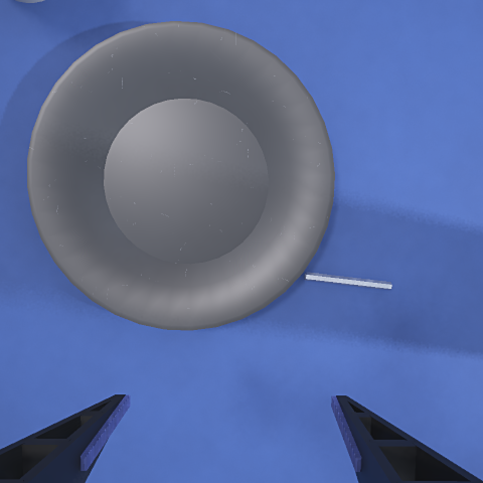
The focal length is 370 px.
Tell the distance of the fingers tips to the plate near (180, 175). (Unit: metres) 0.151 m
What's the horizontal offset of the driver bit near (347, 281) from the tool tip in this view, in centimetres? right 6.9 cm
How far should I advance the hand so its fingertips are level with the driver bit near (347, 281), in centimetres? 11.5 cm
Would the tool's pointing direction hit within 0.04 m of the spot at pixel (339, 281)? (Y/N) N
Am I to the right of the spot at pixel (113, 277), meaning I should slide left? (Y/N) Y
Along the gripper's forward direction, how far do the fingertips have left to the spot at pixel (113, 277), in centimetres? 10.3 cm
